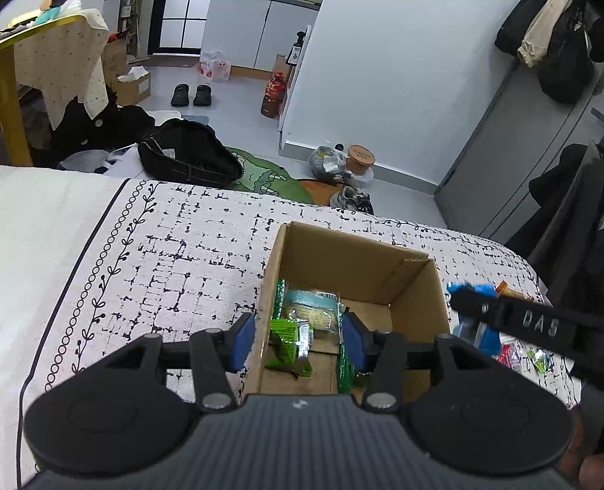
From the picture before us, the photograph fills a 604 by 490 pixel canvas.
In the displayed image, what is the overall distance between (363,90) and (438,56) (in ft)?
1.33

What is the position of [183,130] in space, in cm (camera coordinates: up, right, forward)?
(43.0, -41.2, 87.3)

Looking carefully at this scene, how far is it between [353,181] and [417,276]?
104.7 cm

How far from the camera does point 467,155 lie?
125.5 cm

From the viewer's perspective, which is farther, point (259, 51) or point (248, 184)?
point (259, 51)

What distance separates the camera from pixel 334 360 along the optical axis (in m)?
0.27

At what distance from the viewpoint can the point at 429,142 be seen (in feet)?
4.19

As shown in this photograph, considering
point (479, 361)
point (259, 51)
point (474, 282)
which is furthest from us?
point (259, 51)

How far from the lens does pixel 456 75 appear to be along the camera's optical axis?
0.97 metres

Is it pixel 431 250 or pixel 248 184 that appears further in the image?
pixel 248 184

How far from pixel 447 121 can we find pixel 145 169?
1.37 m

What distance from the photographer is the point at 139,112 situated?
105.9 cm

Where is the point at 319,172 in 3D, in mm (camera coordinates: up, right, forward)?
(356, 93, 1222)

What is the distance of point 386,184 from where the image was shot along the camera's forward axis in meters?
1.44

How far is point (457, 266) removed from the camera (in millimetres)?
409

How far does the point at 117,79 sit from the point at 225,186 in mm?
1147

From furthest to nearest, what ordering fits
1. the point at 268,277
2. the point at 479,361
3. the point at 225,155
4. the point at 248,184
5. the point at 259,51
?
the point at 259,51
the point at 248,184
the point at 225,155
the point at 268,277
the point at 479,361

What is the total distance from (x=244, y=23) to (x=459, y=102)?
172.0 cm

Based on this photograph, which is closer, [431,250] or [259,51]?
[431,250]

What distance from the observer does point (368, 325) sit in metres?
0.30

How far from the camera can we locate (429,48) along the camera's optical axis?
35.39 inches

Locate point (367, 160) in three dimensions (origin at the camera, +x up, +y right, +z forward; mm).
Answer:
(415, 310, 1206)

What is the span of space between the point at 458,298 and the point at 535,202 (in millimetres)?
1101
